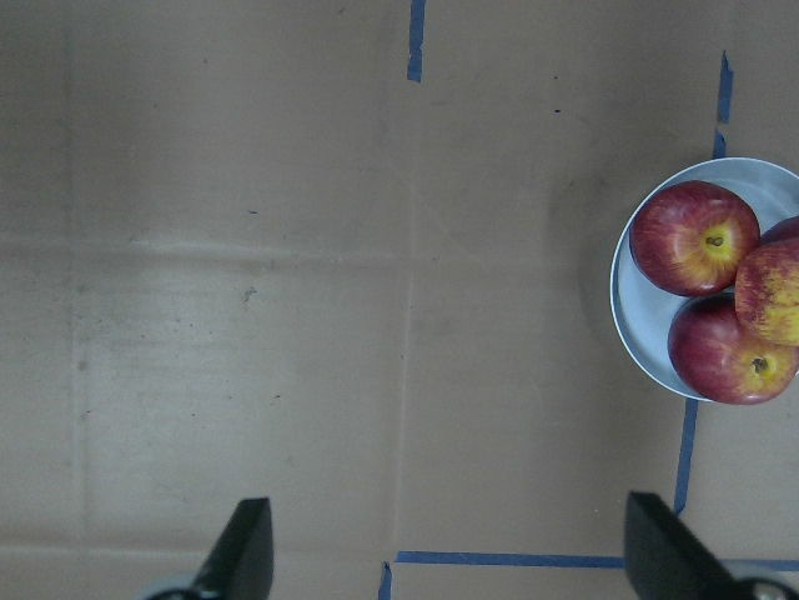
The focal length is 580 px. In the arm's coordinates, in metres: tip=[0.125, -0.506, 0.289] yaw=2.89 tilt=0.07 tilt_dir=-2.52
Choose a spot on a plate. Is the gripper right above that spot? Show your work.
Plate: pixel (644, 309)
Going straight down, the gripper lands at: (403, 358)
Gap right in the image ≈ 0.183 m
Gap up in the image ≈ 0.036 m
Image right, in the arm's axes = (cos(yaw), sin(yaw)) = (cos(2.89), sin(2.89)) = (-0.969, 0.249)
Image up, in the arm's axes = (-sin(yaw), cos(yaw)) = (-0.249, -0.969)
Move = gap right * image right + gap up * image up = 0.183 * (-0.969, 0.249) + 0.036 * (-0.249, -0.969) = (-0.186, 0.011) m
New position = tip + move = (0.125, -0.506) + (-0.186, 0.011) = (-0.061, -0.495) m
Distance to move = sqrt((-0.186)^2 + 0.011^2) = 0.186 m
Lined up (within 0.02 m)? 0.186 >= 0.02, so no
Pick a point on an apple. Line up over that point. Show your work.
Apple: pixel (694, 230)
Going straight down, the gripper lands at: (403, 358)
Gap right in the image ≈ 0.186 m
Gap up in the image ≈ 0.090 m
Image right, in the arm's axes = (cos(yaw), sin(yaw)) = (cos(2.89), sin(2.89)) = (-0.969, 0.249)
Image up, in the arm's axes = (-sin(yaw), cos(yaw)) = (-0.249, -0.969)
Move = gap right * image right + gap up * image up = 0.186 * (-0.969, 0.249) + 0.090 * (-0.249, -0.969) = (-0.203, -0.041) m
New position = tip + move = (0.125, -0.506) + (-0.203, -0.041) = (-0.078, -0.547) m
Distance to move = sqrt((-0.203)^2 + (-0.041)^2) = 0.207 m
Lined up before moving (within 0.02 m)? 0.207 >= 0.02, so no
